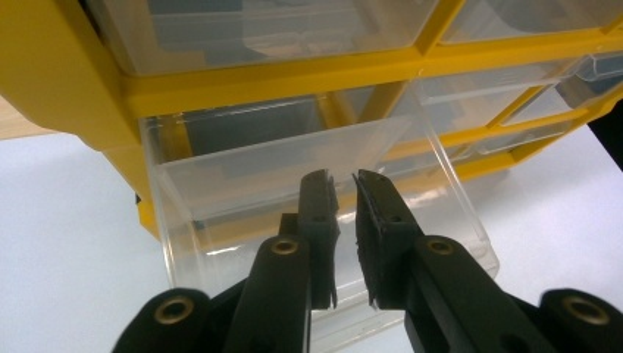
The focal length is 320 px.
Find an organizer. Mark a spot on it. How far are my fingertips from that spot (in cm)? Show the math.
Where the fingertips would meet: pixel (339, 197), depth ≈ 11.4 cm
Organizer: pixel (191, 34), depth ≈ 9.9 cm
Forward = object depth - fingertip depth = 9.9 - 11.4 = -1.5 cm
Right of the fingertips ≈ -4.7 cm
Down from the fingertips ≈ -5.2 cm
Distance = √(forward² + right² + down²) = √((-1.5)² + (-4.7)² + (-5.2)²) = 7.2 cm
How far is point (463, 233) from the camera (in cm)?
34.0
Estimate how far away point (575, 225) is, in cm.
38.3
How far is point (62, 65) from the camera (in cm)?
8.2
